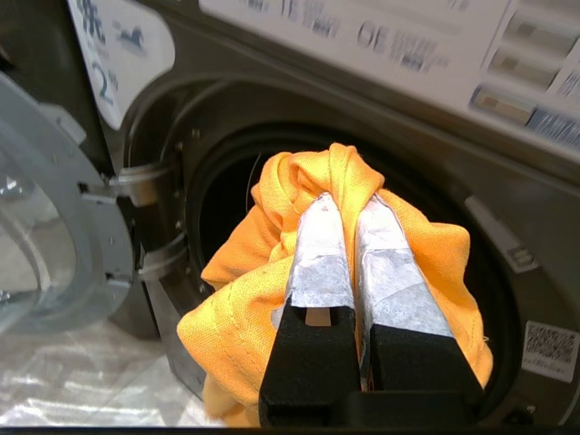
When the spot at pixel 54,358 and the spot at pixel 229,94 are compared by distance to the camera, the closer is the spot at pixel 229,94.
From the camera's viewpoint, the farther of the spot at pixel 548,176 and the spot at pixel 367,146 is the spot at pixel 367,146.
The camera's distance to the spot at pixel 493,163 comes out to 20.9 centimeters.
